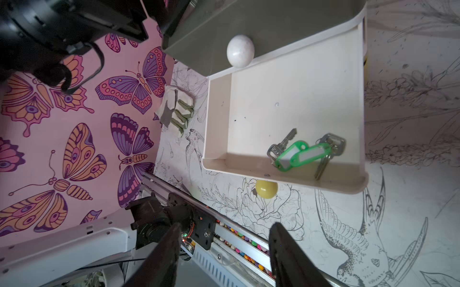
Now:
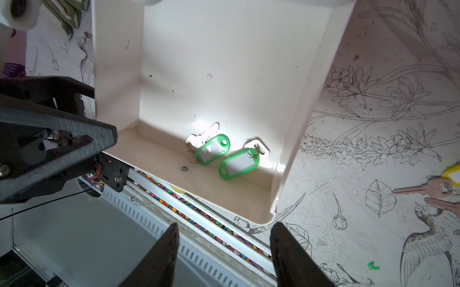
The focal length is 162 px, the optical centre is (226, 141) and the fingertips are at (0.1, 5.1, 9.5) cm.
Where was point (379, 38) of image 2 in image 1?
[420, 45]
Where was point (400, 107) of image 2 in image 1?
out of view
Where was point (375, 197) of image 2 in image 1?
out of view
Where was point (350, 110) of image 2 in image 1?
[430, 107]
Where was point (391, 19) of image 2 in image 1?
[422, 30]
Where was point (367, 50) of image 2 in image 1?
[414, 57]
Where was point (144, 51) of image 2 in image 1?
[230, 106]
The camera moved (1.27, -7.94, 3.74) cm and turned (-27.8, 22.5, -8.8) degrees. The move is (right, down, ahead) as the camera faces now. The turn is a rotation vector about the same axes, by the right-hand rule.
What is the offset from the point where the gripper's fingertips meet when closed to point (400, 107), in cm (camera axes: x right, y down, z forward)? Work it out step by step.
Same point in image 1: out of view, so can't triangulate
Estimated depth ~ 19.1 cm
Right of the camera ~ 20.7 cm
Down from the camera ~ -3.7 cm
From the fingertips = (right, down, depth) - fingertips = (20.7, -3.7, 19.1) - (0.1, 5.1, 9.5) = (20.6, -8.8, 9.6) cm
Between the fingers? no
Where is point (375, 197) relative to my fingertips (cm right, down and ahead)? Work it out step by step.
Same point in image 1: out of view, so can't triangulate
Estimated depth ~ 21.7 cm
Right of the camera ~ 20.1 cm
Down from the camera ~ 7.1 cm
From the fingertips = (right, down, depth) - fingertips = (20.1, 7.1, 21.7) - (0.1, 5.1, 9.5) = (20.0, 2.0, 12.2) cm
Between the fingers? no
